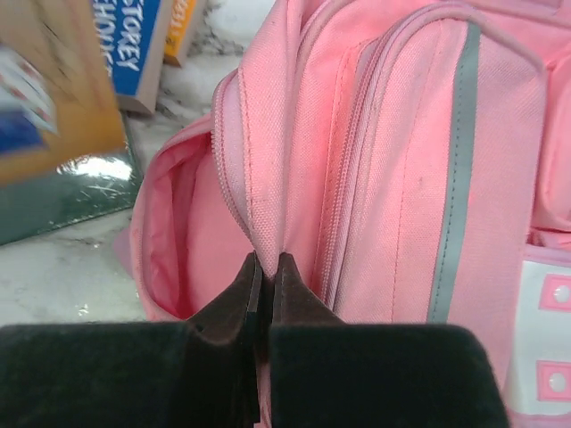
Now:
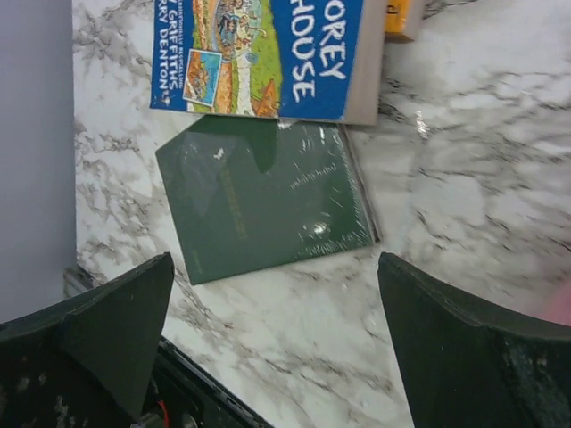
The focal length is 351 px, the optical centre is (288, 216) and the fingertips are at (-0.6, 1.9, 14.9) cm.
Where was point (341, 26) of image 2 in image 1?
[137, 36]
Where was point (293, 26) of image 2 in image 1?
[94, 23]
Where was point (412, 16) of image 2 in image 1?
[182, 50]
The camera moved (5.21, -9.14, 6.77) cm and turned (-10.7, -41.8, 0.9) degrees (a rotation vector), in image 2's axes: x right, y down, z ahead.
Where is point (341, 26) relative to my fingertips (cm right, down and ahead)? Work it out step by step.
Same point in image 1: (137, 36)
Lens distortion: small
Without the rotation = (137, 36) rotated by (10.7, 41.8, -0.9) degrees = (401, -48)
Shift in y = -48 − 26 = -74 px
Pixels from centre = -48 − 216 = -264 px
Depth = (focal length × move down − pixels from centre × move ahead) / shift = (351 × (-9.14) − (-264) × 6.77) / (-74) = (-3208.14 − (-1787.28)) / (-74) = -1420.86 / (-74) = 19.2 cm
Right of the camera = (x − centre x) × depth / focal length = (341 − 288) × 19.2 / 351 = 2.9 cm
Down from the camera = (y − centre y) × depth / focal length = (26 − 216) × 19.2 / 351 = -10.4 cm
From the fingertips = (right, down, depth) − fingertips = (2.9, -10.4, 19.2) − (-0.6, 1.9, 14.9) = (3.5, -12.3, 4.3) cm
If I closed now, would that point be between the fingertips? no
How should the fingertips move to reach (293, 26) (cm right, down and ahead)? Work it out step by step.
Same point in image 1: (94, 23)
Lens distortion: small
Without the rotation = (94, 23) rotated by (10.7, 41.8, -0.9) degrees = (360, -43)
Shift in y = -43 − 26 = -69 px
Pixels from centre = -43 − 216 = -259 px
Depth = (focal length × move down − pixels from centre × move ahead) / shift = (351 × (-9.14) − (-259) × 6.77) / (-69) = (-3208.14 − (-1753.43)) / (-69) = -1454.71 / (-69) = 21.1 cm
Right of the camera = (x − centre x) × depth / focal length = (293 − 288) × 21.1 / 351 = 0.3 cm
Down from the camera = (y − centre y) × depth / focal length = (26 − 216) × 21.1 / 351 = -11.4 cm
From the fingertips = (right, down, depth) − fingertips = (0.3, -11.4, 21.1) − (-0.6, 1.9, 14.9) = (0.9, -13.3, 6.2) cm
If I closed now, would that point be between the fingertips? no
